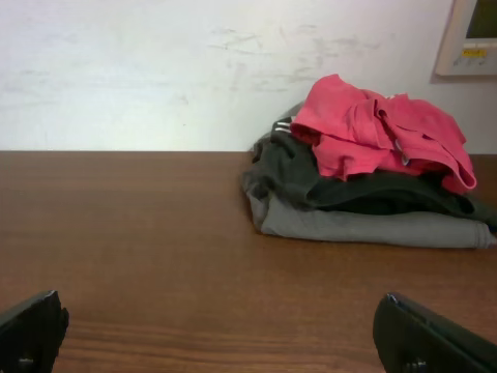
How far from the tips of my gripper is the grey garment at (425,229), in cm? 36.1
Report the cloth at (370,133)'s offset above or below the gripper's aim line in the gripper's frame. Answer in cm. 3.6 down
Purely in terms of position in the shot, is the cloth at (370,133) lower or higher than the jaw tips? higher
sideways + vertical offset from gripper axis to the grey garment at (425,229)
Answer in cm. 22.9 to the right; 12.8 down
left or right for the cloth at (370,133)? right
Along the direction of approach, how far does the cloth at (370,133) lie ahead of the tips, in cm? 31.2
